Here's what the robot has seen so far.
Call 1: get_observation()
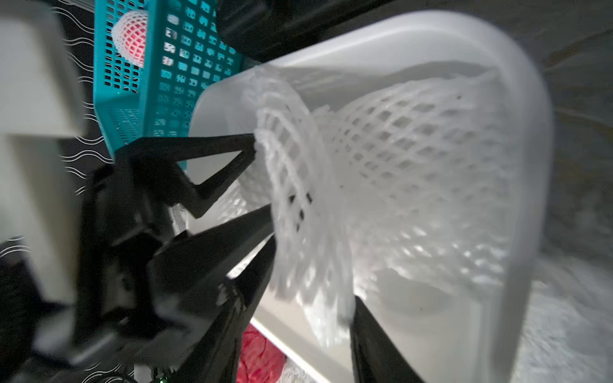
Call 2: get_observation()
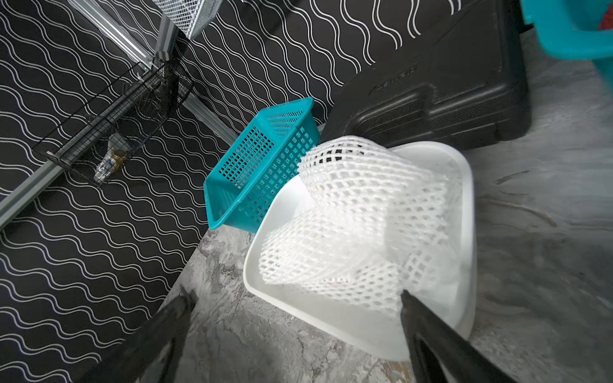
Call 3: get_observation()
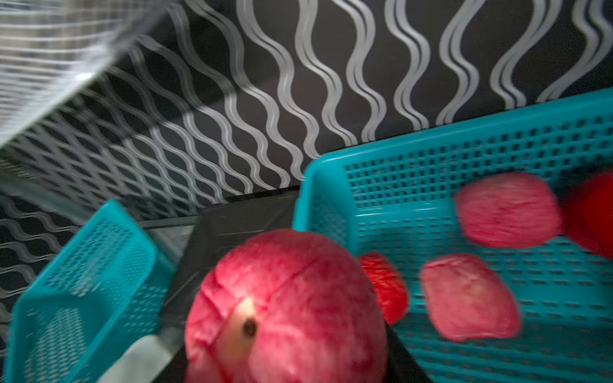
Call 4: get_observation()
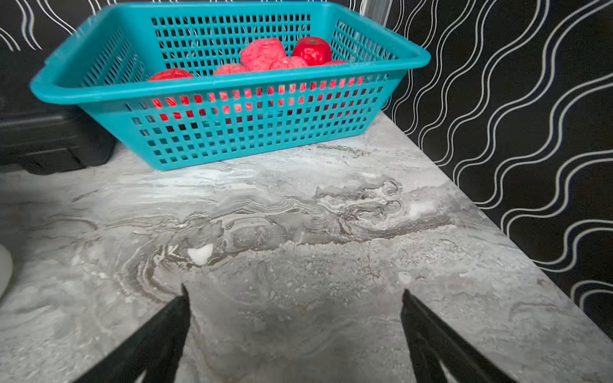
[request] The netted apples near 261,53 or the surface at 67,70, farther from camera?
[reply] the netted apples near 261,53
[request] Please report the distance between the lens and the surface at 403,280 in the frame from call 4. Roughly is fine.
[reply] 18 centimeters
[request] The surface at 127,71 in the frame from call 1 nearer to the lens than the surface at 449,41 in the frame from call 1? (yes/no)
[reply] no
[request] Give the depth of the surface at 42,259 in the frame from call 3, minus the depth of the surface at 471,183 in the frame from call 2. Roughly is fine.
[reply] 43 centimeters
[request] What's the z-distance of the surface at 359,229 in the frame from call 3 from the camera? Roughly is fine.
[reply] 32 centimeters
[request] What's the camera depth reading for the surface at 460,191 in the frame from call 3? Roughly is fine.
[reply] 25 centimeters
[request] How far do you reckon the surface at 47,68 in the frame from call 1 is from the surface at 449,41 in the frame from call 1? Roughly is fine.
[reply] 11 centimeters
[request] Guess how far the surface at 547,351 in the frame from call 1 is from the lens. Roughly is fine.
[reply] 10 centimeters
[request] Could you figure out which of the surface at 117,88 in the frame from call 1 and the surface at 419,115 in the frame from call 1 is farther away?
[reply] the surface at 117,88 in the frame from call 1
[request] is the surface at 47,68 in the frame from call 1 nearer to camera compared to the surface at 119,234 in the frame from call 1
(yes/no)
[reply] yes
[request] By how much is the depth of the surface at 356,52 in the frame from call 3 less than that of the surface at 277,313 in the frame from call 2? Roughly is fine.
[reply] 8 centimeters
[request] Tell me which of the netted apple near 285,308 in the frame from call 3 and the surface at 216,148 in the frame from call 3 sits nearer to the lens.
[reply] the netted apple near 285,308 in the frame from call 3
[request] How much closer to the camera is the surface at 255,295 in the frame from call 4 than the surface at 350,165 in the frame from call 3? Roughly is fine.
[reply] 10 centimeters
